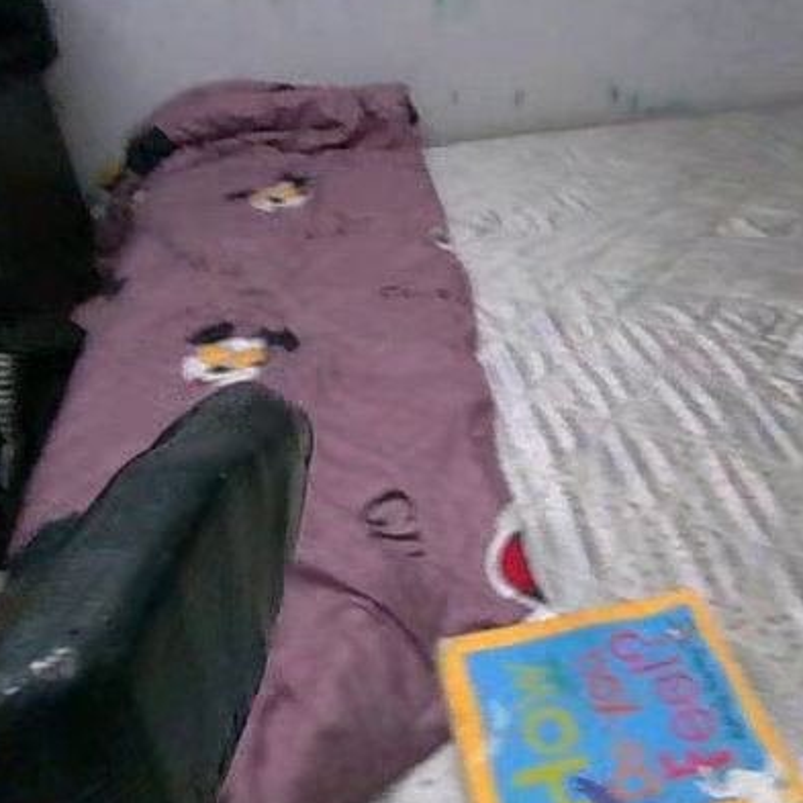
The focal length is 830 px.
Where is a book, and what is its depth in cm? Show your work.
Location: (620, 734)
Edges: (465, 777), (758, 703)
Apparent span = sqrt((758 - 465)^2 + (777 - 703)^2) = 302 px
True span ≈ 18.4 cm
Depth = focal length * true span / apparent span = 830 * 18.4 / 302 = 50.6 cm
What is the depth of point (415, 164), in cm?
135.9
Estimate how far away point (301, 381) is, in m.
0.829
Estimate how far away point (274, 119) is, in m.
1.379
